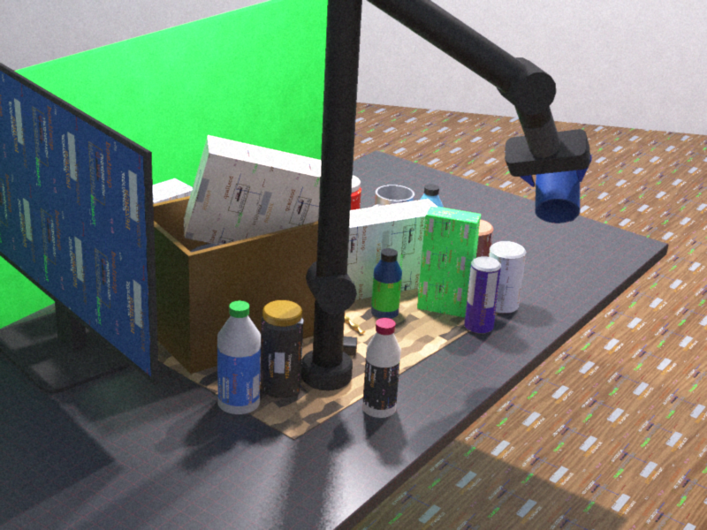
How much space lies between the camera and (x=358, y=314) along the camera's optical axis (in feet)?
6.823

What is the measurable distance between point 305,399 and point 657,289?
201.3 centimetres

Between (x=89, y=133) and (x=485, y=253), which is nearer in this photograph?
(x=89, y=133)

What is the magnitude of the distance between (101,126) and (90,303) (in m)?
0.320

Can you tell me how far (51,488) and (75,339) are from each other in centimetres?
35.0

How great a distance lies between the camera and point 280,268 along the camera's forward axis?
74.69 inches

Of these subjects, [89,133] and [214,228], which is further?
[214,228]

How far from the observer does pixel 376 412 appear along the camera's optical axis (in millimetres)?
1798

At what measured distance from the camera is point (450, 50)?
160.9 centimetres

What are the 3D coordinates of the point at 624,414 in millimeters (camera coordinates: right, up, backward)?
(699, -387, -2935)

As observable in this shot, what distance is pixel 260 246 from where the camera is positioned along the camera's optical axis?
72.89 inches

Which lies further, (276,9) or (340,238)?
(276,9)

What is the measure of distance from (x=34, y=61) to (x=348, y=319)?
11.369 feet

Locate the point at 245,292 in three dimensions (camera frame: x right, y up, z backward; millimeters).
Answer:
(-178, -46, -1874)

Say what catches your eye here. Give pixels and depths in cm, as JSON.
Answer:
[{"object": "jar", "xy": [281, 349], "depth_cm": 178.1}, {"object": "can", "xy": [482, 295], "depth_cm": 200.0}]

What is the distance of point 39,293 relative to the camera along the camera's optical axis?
2.250 metres

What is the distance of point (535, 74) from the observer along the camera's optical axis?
1.608 m

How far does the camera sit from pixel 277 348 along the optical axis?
178.1 cm
